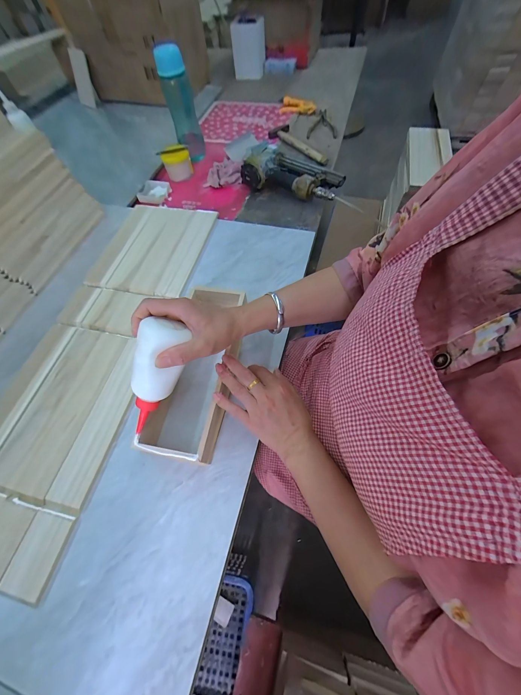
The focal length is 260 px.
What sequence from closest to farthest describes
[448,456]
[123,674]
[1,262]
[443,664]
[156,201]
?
[448,456], [443,664], [123,674], [1,262], [156,201]

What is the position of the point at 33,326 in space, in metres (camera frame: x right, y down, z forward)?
(-0.460, -0.042, 0.518)

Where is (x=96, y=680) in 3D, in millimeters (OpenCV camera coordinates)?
(-181, 367, 282)

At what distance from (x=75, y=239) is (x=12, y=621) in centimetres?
67.3

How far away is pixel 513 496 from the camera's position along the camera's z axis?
0.398ft

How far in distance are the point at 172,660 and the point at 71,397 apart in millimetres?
375

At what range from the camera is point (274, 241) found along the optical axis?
1.929 feet

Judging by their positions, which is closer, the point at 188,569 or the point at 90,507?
the point at 188,569

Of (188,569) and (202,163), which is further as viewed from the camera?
(202,163)

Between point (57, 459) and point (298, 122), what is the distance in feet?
3.774

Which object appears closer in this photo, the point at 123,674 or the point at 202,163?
the point at 123,674

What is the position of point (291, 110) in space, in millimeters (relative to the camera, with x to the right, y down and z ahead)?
(110, -833, 896)

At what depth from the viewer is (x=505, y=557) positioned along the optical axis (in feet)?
0.382

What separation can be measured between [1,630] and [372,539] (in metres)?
0.447

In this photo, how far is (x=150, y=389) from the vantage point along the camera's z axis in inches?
12.30

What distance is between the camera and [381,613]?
22.0 cm

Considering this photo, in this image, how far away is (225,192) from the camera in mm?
723

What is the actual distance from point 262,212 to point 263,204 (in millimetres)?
41

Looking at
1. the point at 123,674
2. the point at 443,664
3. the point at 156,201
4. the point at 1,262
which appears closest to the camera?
the point at 443,664

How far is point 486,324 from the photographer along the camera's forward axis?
159mm

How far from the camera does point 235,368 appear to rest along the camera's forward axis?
14.28 inches

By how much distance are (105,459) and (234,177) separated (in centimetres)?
74.6

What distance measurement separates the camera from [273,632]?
46.4 cm
